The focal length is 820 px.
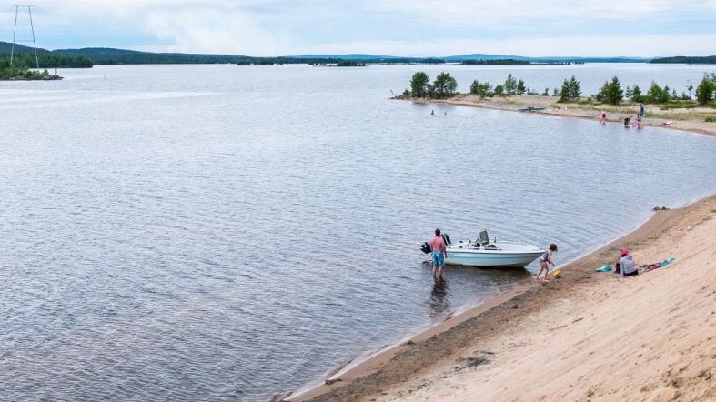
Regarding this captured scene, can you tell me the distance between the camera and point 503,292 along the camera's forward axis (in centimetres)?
2610

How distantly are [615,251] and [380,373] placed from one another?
44.8 feet

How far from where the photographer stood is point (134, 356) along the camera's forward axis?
2191 cm

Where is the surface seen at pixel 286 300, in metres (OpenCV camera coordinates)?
(-2.15, 3.07, 25.95)

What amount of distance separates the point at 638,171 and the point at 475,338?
119ft

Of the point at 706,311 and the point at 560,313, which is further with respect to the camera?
the point at 560,313

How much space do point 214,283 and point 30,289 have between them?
19.4 ft

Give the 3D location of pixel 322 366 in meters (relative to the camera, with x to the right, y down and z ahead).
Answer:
(-0.82, 4.06, 20.47)

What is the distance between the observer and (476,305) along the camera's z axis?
81.7 ft

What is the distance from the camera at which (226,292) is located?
27.2 m

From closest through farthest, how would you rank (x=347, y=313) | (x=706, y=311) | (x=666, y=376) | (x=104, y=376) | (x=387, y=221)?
(x=666, y=376)
(x=706, y=311)
(x=104, y=376)
(x=347, y=313)
(x=387, y=221)

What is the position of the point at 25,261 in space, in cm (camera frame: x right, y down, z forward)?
(-1236, 225, 3297)

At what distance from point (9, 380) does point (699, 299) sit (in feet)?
52.2

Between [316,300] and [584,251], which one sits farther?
[584,251]

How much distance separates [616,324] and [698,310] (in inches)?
95.2

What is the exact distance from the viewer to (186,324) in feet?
79.3

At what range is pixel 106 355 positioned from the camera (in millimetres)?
22122

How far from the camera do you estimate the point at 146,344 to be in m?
22.7

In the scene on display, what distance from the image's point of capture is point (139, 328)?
24009 mm

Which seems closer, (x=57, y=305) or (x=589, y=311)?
(x=589, y=311)

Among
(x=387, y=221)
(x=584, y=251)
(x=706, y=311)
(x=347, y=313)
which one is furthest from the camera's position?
(x=387, y=221)

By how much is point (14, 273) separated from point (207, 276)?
7.15m

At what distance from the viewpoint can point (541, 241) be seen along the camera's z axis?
108 ft
